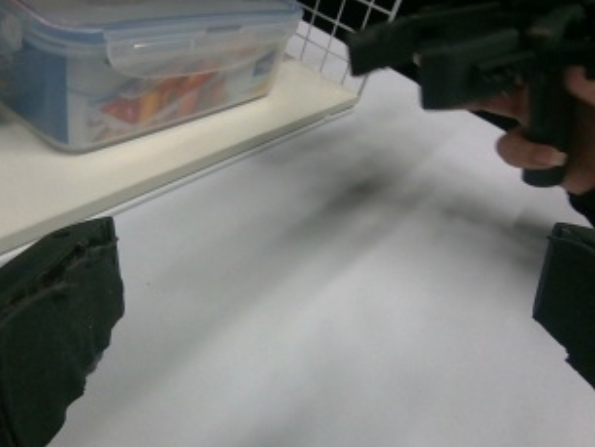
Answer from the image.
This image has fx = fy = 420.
The surface at (86, 291) and the surface at (256, 6) sit about 9.7 inches from each other.
Relative to the camera, the surface at (86, 291) sits at a depth of 2.9 inches.
The actual distance between the surface at (541, 225) and the surface at (184, 342) is close to 12.3 inches.
The straight-line distance between the surface at (268, 63) and the surface at (157, 205) is 5.5 inches.
The surface at (256, 6) lies at roughly 10.6 inches from the camera.
